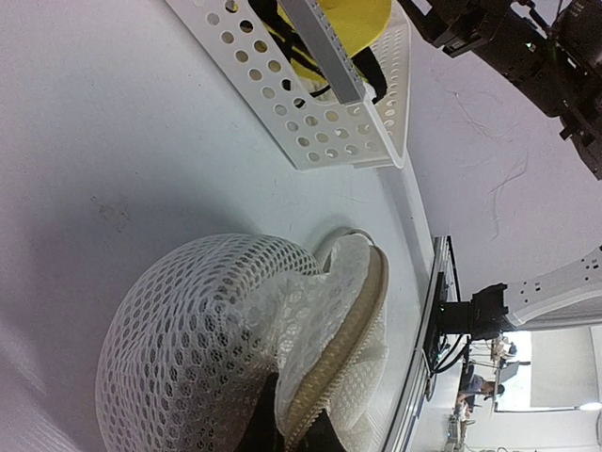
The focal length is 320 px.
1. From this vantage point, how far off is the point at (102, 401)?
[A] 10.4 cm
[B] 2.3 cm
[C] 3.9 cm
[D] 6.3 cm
A
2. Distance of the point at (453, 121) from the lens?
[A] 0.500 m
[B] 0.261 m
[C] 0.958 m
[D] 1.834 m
A
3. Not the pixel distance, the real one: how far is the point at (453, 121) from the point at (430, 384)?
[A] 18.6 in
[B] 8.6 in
A
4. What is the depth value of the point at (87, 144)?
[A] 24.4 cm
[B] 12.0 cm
B
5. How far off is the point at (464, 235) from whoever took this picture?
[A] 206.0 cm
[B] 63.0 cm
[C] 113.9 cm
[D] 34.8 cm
B
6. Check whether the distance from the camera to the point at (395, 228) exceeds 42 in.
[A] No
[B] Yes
A
